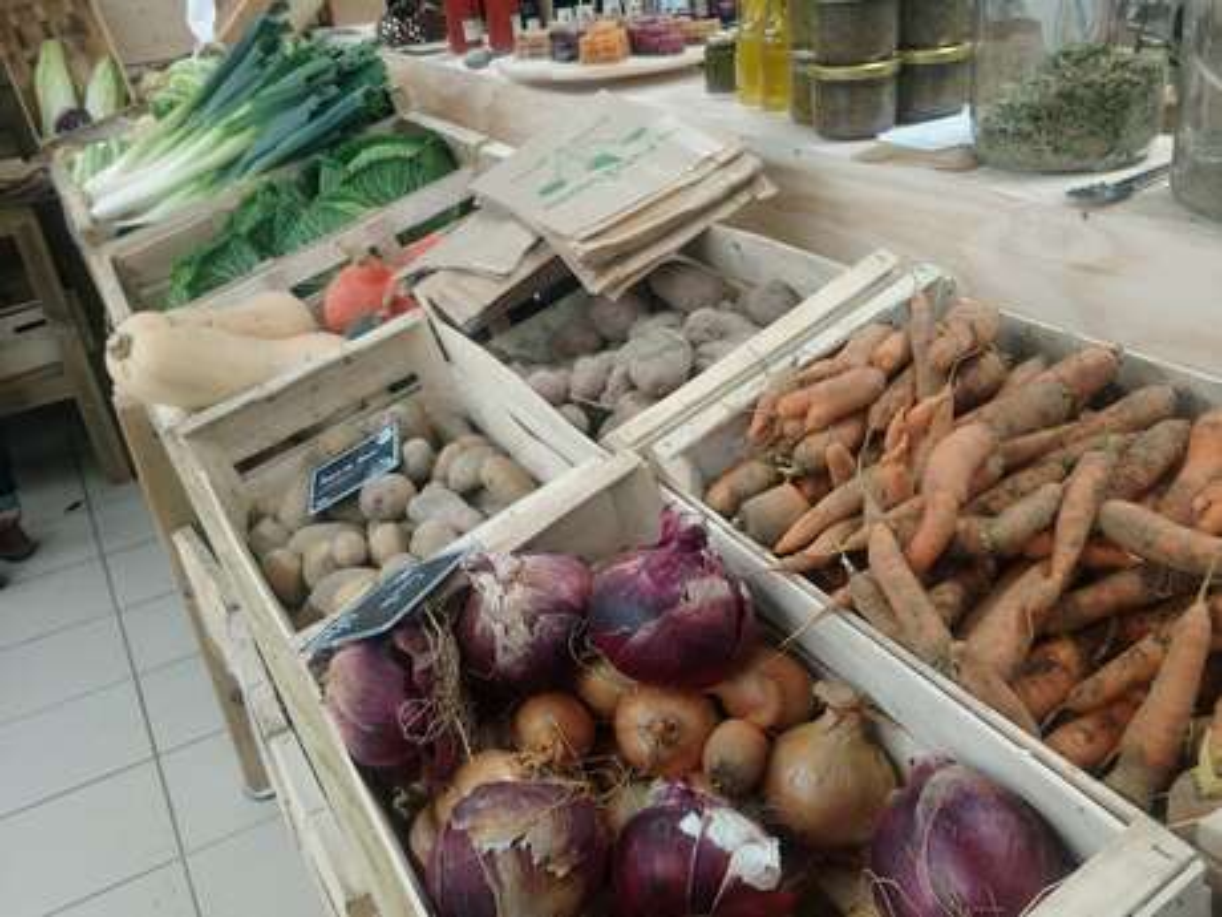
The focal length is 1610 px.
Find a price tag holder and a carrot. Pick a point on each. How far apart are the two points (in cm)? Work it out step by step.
Price tag holder: at (386, 604), depth ≈ 103.5 cm
Carrot: at (1164, 713), depth ≈ 92.4 cm
Gap across the image ≈ 46.4 cm
Depth gap = 103.5 - 92.4 = 11.1 cm
Total distance = √(gap across the image² + depth gap²) = √(46.4² + 11.1²) = 47.7 cm
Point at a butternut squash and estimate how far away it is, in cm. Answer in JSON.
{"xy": [200, 360], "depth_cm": 144.6}
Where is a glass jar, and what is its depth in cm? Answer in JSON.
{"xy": [854, 99], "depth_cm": 137.3}
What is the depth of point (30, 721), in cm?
208.5
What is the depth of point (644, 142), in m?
1.471
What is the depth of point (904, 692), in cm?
95.3
